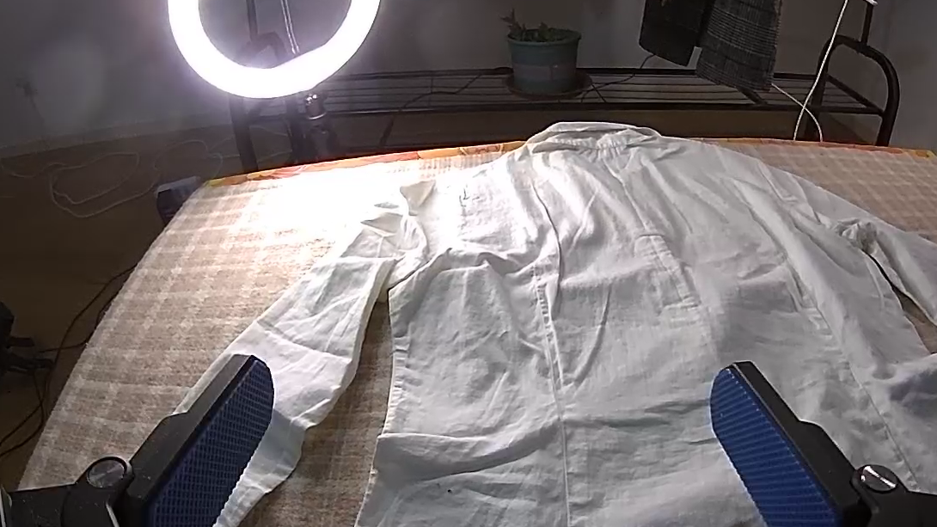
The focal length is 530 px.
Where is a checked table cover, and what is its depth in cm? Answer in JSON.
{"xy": [210, 271], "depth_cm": 43.2}
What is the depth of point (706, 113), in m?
1.00
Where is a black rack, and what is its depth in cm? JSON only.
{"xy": [571, 91], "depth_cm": 96.8}
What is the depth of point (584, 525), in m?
0.23
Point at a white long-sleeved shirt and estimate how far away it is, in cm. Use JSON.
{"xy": [571, 357], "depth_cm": 32.7}
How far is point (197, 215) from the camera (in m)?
0.52
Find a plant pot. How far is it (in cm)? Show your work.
Pixel: (542, 61)
Endpoints: (510, 58), (578, 58)
Apparent size = 578 − 510 = 68 px
Physical size ≈ 12.6 cm
Depth = focal length × physical size ÷ apparent size = 530 × 12.6 ÷ 68 = 98.2 cm
